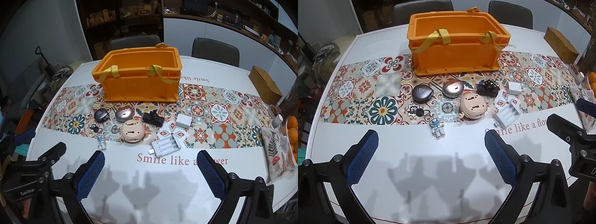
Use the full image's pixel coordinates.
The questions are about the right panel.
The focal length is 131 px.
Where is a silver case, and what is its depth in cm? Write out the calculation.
Position in the image: (453, 88)
Opposite edges: (442, 86), (463, 91)
Size in the image = √((463 - 442)² + (91 - 86)²) = 22 px
Actual size ≈ 5.9 cm
Distance = focal length · actual size / size in the image = 131 · 5.9 / 22 = 35.1 cm
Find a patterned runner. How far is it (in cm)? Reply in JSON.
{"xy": [382, 94], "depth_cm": 39.2}
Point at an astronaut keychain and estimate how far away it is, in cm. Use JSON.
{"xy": [437, 126], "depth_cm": 30.2}
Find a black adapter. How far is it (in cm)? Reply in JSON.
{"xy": [487, 88], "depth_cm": 34.1}
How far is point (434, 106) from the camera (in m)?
0.35
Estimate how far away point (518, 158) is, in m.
0.07
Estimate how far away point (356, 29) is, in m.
1.33
